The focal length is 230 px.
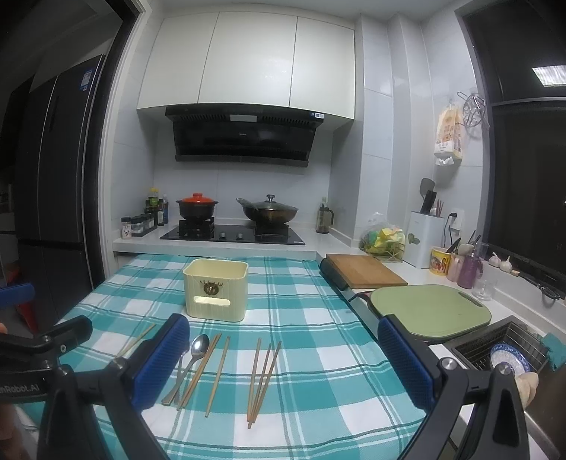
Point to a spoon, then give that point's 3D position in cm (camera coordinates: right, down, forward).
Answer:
(197,349), at (-17.7, 24.2, 40.0)

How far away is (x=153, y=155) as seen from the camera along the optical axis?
1.354 metres

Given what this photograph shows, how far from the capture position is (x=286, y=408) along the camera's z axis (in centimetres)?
29.1

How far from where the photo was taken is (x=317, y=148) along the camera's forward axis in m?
1.537

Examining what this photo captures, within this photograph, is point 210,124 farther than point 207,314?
Yes

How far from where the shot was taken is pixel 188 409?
0.258m

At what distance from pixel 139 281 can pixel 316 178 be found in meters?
1.283

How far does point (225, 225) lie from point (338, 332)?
3.602ft

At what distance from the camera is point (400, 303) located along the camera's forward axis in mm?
534

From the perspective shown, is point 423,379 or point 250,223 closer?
point 423,379

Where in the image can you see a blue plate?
[508,358]

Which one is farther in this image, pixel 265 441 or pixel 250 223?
pixel 250 223

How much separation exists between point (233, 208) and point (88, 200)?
95.0 cm

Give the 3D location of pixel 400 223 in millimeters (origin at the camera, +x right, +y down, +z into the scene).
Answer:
(590, -42, 1041)

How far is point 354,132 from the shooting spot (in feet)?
3.848

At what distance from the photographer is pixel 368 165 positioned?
1104mm

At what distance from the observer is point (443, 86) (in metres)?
0.796

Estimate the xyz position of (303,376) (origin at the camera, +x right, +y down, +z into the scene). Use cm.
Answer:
(3.9, 28.0, 37.2)

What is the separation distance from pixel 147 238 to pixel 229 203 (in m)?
0.639
